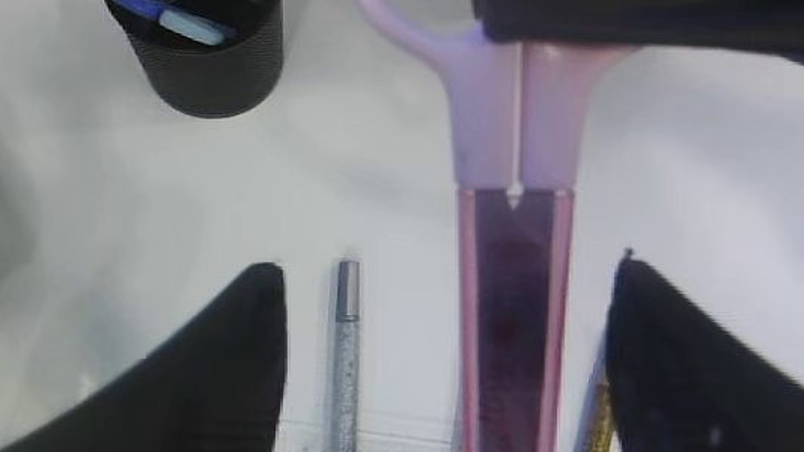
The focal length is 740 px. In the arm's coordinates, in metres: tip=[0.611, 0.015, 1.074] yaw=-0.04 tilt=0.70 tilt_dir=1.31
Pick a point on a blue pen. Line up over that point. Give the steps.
Blue pen: at (170, 17)
Going straight down, the gripper lands at: (336, 340)
Gap right in the picture ≈ -0.088 m
Gap up in the picture ≈ 0.137 m
Picture right, in the arm's axes = (cos(yaw), sin(yaw)) = (cos(-0.04), sin(-0.04)) = (0.999, -0.040)
Picture up, in the arm's axes = (-sin(yaw), cos(yaw)) = (0.040, 0.999)
Move = gap right × picture right + gap up × picture up = -0.088 × (0.999, -0.040) + 0.137 × (0.040, 0.999) = (-0.082, 0.140) m
Target = tip + move = (0.611, 0.015) + (-0.082, 0.140) = (0.529, 0.155) m
Distance to move = √((-0.082)² + 0.140²) = 0.162 m
Lined up before moving (within 0.02 m)? 0.162 ≥ 0.02, so no
